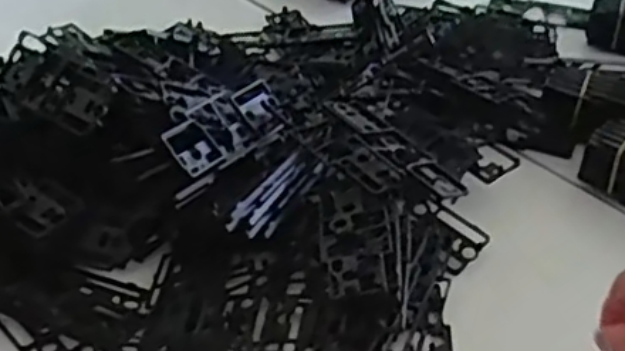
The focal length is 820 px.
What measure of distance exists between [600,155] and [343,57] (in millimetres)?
236

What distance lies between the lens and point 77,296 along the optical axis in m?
0.515

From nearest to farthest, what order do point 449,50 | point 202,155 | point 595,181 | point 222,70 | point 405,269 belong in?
point 405,269 → point 202,155 → point 595,181 → point 222,70 → point 449,50

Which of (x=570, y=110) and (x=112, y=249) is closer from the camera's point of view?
(x=112, y=249)

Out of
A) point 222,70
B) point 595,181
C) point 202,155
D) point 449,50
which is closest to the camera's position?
point 202,155

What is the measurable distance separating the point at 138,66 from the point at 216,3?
23.7cm

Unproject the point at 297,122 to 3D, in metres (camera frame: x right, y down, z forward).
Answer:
(-0.011, -0.038, 0.608)

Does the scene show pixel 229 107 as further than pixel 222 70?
No

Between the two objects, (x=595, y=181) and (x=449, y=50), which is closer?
(x=595, y=181)

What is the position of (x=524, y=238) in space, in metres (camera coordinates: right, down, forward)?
(0.151, 0.045, 0.582)

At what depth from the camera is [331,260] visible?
50.0cm

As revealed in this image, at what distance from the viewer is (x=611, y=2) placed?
78.6 centimetres

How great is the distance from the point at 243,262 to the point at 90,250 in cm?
9.7

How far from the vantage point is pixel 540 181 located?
62.3 cm

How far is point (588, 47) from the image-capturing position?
79.3 centimetres

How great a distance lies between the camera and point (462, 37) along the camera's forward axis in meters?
0.751

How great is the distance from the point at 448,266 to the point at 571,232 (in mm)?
107

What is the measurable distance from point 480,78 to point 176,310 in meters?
0.342

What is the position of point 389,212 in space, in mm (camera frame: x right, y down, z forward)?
(51, 24, 537)

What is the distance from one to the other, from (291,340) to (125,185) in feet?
0.485

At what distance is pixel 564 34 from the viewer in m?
0.820

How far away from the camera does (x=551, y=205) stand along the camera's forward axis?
1.989 feet

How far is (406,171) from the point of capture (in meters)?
0.551
